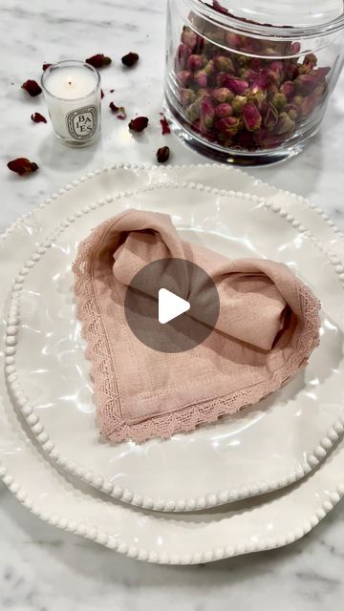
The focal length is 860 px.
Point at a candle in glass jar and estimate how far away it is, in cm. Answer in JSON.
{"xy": [74, 100], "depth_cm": 72.0}
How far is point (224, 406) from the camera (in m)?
0.593
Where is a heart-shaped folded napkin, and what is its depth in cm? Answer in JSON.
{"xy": [197, 372], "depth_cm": 60.7}
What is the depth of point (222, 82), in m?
0.700
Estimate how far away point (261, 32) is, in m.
0.652
